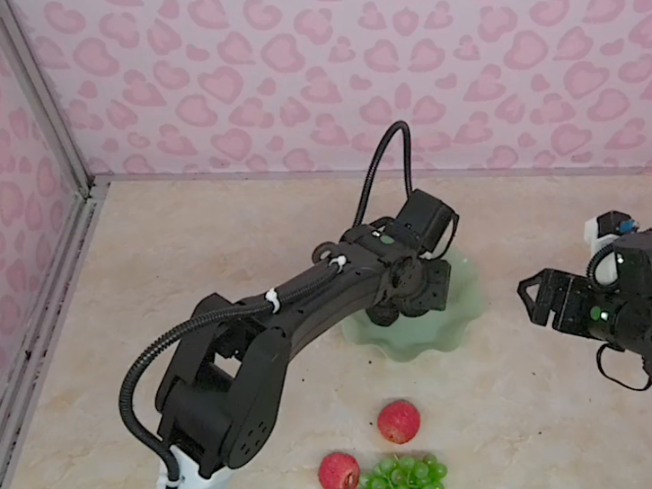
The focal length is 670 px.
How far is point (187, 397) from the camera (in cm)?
57.8
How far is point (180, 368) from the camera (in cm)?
58.0
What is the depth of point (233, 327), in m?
0.596
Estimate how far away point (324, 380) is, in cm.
97.8
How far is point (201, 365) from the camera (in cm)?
57.4
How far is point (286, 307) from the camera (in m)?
0.603
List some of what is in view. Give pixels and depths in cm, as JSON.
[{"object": "green grape bunch", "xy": [393, 486], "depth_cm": 82.9}]
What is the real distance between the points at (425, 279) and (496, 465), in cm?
26.9
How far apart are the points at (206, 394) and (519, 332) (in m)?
0.582
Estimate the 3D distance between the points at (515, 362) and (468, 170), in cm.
41.8
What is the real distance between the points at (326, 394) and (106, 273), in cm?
43.0
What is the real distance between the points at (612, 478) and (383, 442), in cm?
30.1
